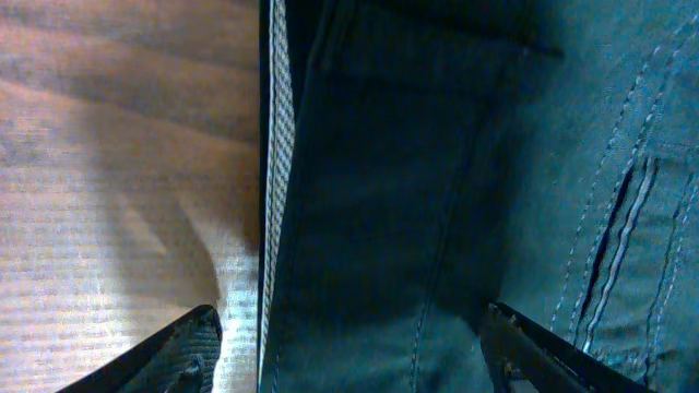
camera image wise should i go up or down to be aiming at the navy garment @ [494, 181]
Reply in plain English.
The answer is up.
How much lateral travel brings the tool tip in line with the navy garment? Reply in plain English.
3.8 cm right.
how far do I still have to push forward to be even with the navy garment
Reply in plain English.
That'd be 1.5 cm.
